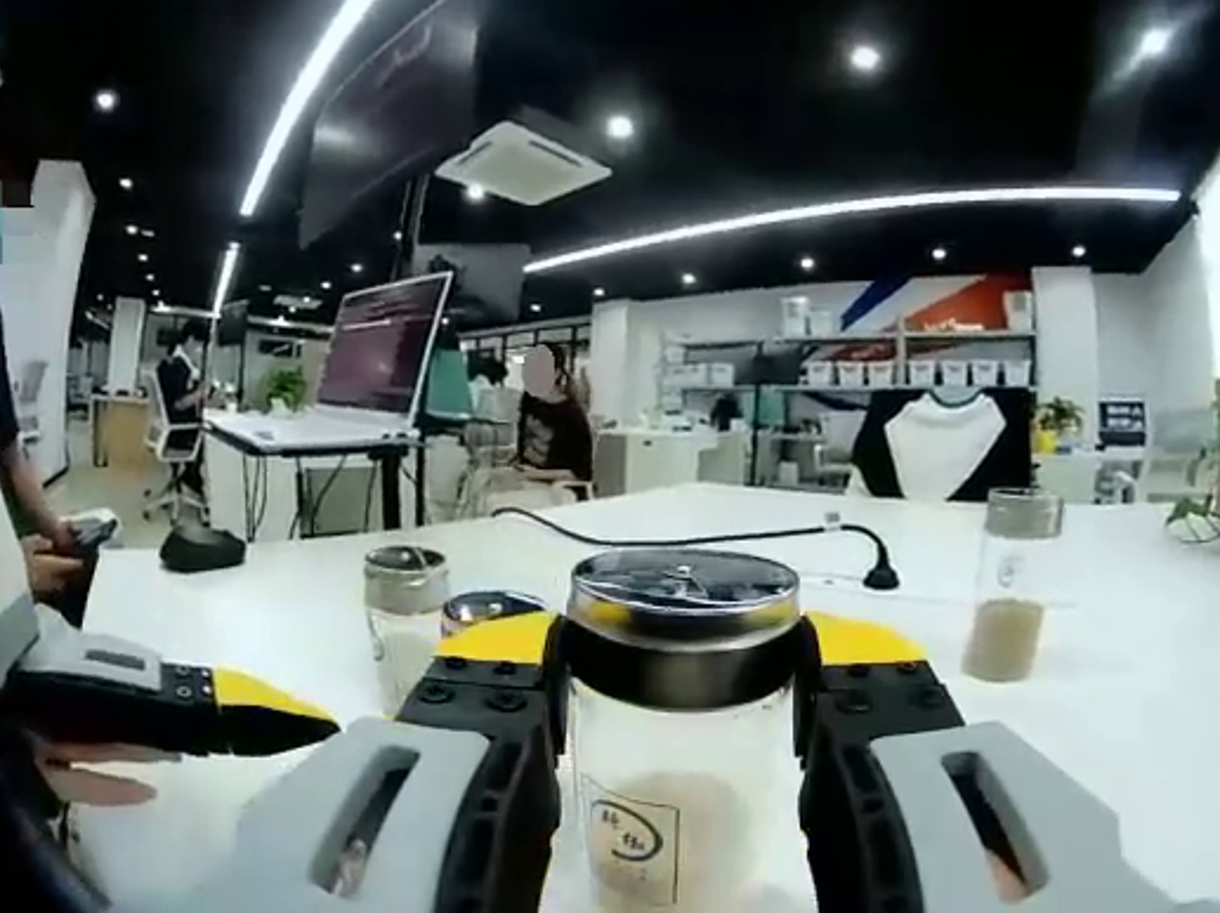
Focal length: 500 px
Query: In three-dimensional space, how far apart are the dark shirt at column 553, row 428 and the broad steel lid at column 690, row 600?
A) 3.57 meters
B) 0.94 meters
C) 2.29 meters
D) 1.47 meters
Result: C
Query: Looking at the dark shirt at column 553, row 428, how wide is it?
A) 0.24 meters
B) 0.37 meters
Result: B
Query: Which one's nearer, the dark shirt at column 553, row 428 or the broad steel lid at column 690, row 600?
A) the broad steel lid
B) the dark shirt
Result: A
